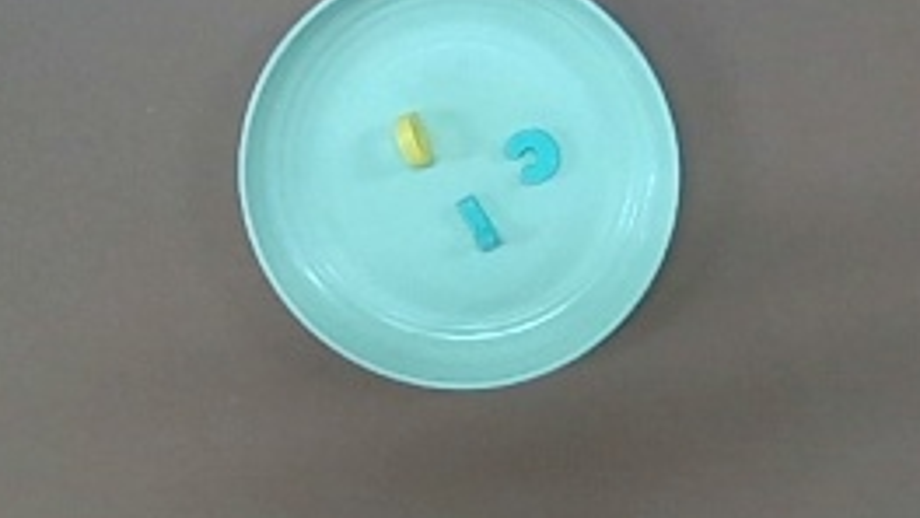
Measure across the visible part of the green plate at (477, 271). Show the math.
Physical span ~ 19.7 cm
Opposite edges: (239, 173), (676, 173)
Span in pixels = 676 - 239 = 437 px
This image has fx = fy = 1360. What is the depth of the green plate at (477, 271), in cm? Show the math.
Depth = focal length * physical span / span in pixels = 1360 * 19.7 / 437 = 61.3 cm
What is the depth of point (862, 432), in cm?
65.9
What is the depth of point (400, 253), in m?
0.636
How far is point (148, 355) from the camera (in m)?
0.656
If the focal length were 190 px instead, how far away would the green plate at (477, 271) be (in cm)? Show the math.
Depth = focal length * physical span / span in pixels = 190 * 19.7 / 437 = 8.6 cm
